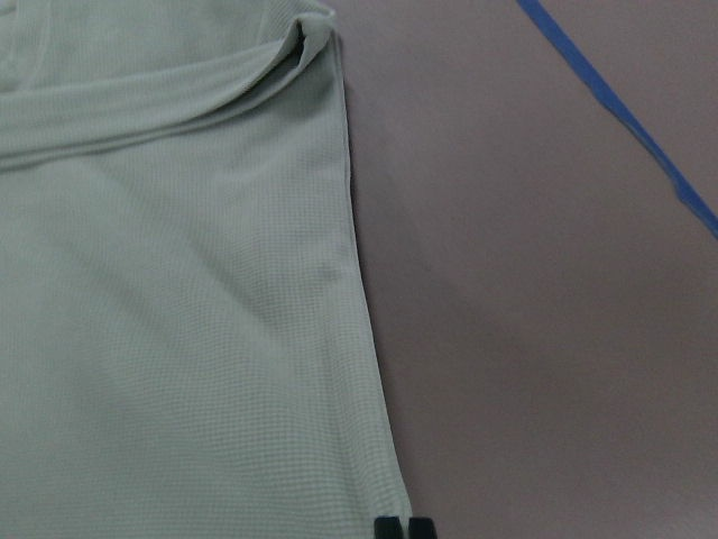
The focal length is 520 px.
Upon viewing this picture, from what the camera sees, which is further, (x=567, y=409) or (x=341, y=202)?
(x=341, y=202)

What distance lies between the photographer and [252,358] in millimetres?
264

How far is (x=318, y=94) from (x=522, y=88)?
113mm

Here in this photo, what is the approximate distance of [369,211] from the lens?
0.278 metres

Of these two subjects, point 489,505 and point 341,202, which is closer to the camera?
point 489,505

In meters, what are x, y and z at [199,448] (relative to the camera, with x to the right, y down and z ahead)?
(-0.080, 0.089, 0.256)

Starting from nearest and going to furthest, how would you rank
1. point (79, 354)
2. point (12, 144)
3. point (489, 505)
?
point (489, 505), point (79, 354), point (12, 144)

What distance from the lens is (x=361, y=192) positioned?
28.0 cm

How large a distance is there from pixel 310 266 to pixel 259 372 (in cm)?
6.0

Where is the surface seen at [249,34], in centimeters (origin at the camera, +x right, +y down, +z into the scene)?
(-6.5, -13.7, 30.4)

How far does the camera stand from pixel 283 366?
26.1 cm

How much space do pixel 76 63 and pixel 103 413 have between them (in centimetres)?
20.4

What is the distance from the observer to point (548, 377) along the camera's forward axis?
0.255m

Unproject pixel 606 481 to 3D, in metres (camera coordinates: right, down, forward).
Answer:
(0.116, 0.101, 0.244)

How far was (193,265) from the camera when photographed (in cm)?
28.0

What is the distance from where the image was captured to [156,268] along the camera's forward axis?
28.1 cm

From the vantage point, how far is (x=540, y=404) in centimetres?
25.3

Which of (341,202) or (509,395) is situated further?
(341,202)

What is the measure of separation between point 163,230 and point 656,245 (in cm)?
25.9

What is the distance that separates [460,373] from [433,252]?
6.3 centimetres

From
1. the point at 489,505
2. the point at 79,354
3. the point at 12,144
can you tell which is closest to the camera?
the point at 489,505

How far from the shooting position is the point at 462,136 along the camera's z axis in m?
0.281

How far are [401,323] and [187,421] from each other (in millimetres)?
118
